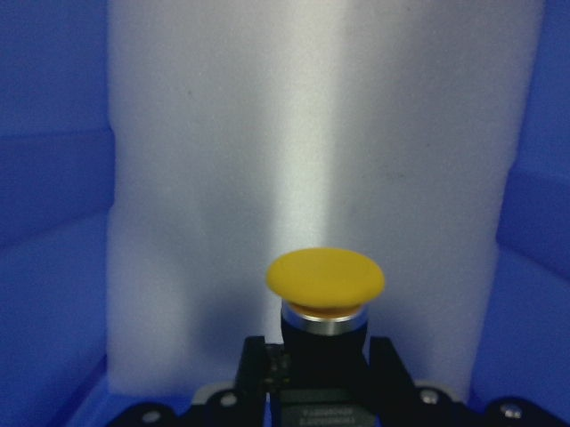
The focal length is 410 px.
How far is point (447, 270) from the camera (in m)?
0.187
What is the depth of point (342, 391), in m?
0.131
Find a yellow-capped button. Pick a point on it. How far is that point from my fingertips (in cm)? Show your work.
Where the fingertips would meet: at (317, 362), depth ≈ 16.0 cm
Yellow-capped button: at (315, 277), depth ≈ 14.1 cm
Forward = object depth - fingertip depth = 14.1 - 16.0 = -1.9 cm
Right of the fingertips ≈ -0.2 cm
Down from the fingertips ≈ -3.6 cm
Straight-line distance = √(forward² + right² + down²) = √((-1.9)² + (-0.2)² + (-3.6)²) = 4.1 cm
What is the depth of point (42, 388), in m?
0.147
